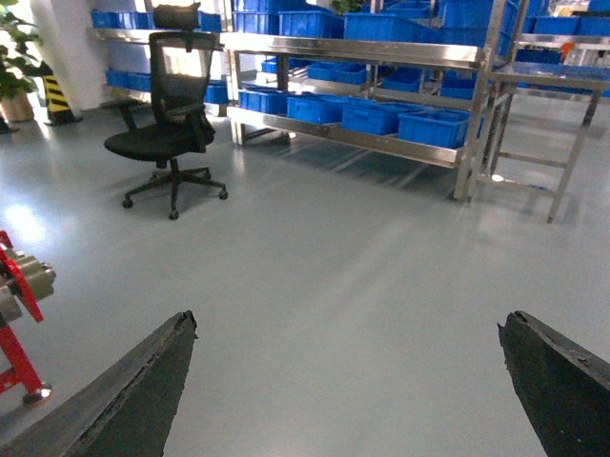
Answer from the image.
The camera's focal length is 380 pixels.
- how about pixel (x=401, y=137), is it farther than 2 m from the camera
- Yes
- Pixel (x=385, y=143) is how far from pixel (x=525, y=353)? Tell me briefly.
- Best guess: 2.44 m.
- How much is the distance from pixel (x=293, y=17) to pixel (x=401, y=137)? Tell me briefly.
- Looks like 1.05 m.
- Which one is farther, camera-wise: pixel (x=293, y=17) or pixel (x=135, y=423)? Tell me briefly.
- pixel (x=293, y=17)
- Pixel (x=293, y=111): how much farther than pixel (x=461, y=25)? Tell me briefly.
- Around 0.41 m deeper.
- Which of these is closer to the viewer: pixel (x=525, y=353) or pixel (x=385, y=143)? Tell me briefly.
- Pixel (x=525, y=353).
